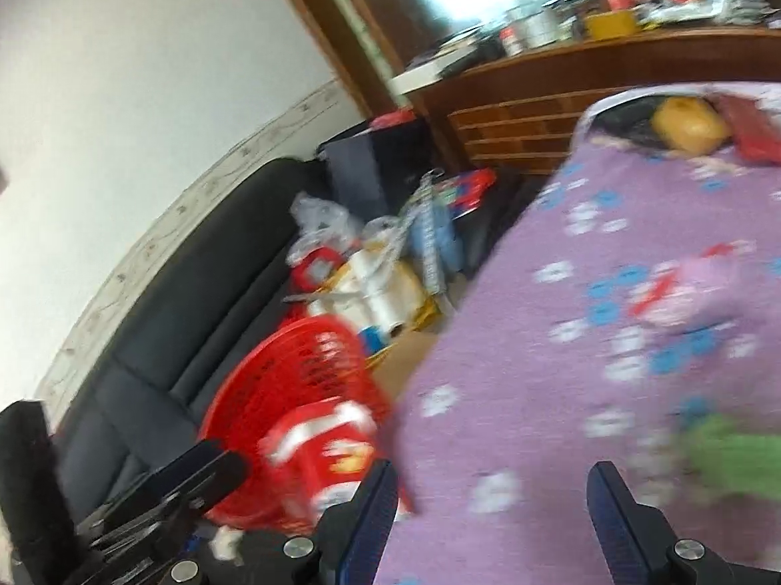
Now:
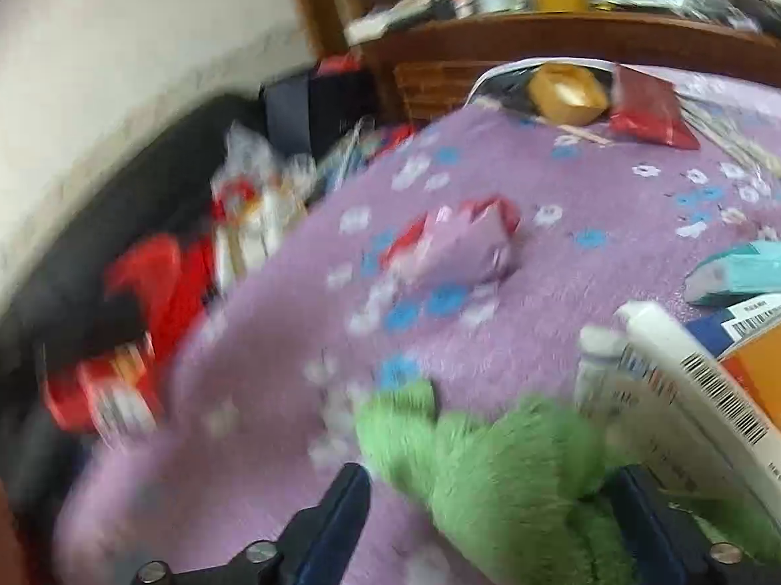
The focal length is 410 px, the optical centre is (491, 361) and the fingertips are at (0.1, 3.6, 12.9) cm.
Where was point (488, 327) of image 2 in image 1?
[757, 358]
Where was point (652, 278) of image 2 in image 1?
out of view
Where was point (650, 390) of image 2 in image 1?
out of view
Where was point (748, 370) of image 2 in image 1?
out of view
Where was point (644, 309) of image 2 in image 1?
out of view
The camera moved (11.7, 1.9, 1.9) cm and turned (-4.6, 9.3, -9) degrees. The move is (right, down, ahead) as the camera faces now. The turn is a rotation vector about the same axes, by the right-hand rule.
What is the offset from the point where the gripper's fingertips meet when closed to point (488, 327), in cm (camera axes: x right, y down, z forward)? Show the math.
Same point in image 1: (757, 358)
Lens distortion: too large to triangulate
Estimated depth ≈ 21.0 cm
Right of the camera = (x − centre x) × depth / focal length = (488 − 491) × 21.0 / 410 = -0.2 cm
Down from the camera = (y − centre y) × depth / focal length = (327 − 361) × 21.0 / 410 = -1.7 cm
Offset = (right, down, depth) − fingertips = (-0.2, -1.7, 21.0) − (0.1, 3.6, 12.9) = (-0.3, -5.3, 8.1) cm
If I closed now, would that point be between the fingertips? no
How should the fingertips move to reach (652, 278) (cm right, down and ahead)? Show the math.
Same point in image 1: out of view, so can't triangulate
Estimated depth ≈ 21.3 cm
Right of the camera ≈ 9.0 cm
Down from the camera ≈ -4.6 cm
Offset = (right, down, depth) − fingertips = (9.0, -4.6, 21.3) − (0.1, 3.6, 12.9) = (8.9, -8.2, 8.4) cm
If I closed now, would that point be between the fingertips? no
